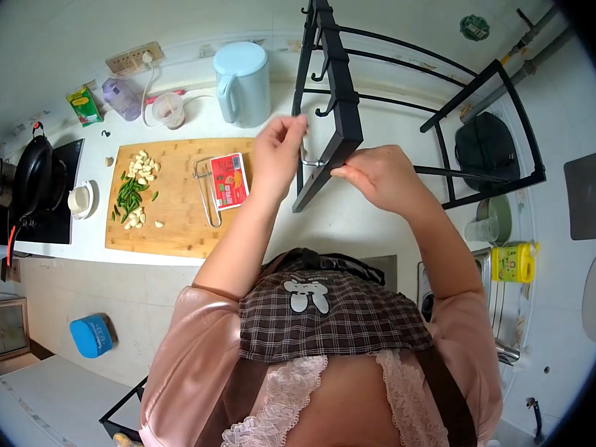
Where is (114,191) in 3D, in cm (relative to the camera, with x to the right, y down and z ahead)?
(-58.0, -9.9, 55.2)

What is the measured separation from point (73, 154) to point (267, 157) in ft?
2.81

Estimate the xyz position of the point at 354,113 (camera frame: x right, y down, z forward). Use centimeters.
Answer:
(5.6, -10.4, 19.8)

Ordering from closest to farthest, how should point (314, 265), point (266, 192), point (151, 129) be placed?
1. point (266, 192)
2. point (314, 265)
3. point (151, 129)

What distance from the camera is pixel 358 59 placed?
1.857 feet

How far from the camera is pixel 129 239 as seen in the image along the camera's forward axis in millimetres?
544

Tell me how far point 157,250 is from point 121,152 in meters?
0.37

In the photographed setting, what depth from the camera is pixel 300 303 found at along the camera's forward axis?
10.76 inches

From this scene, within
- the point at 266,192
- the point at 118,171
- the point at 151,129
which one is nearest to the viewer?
the point at 266,192

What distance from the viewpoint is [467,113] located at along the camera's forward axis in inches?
29.84

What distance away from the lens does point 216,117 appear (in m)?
0.62

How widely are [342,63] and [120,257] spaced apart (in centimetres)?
74.1

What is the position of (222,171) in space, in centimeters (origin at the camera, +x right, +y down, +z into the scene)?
(-19.5, -13.6, 56.1)

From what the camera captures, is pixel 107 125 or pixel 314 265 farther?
pixel 107 125

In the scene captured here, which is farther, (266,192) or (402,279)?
(402,279)

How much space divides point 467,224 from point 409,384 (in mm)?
781

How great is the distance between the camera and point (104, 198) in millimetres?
556

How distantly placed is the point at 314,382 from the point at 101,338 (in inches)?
59.74

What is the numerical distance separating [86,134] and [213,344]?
95.7 centimetres

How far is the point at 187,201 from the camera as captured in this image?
58.2 centimetres

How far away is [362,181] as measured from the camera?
0.883 ft

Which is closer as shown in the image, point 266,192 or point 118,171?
point 266,192

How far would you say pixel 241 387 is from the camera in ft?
0.54
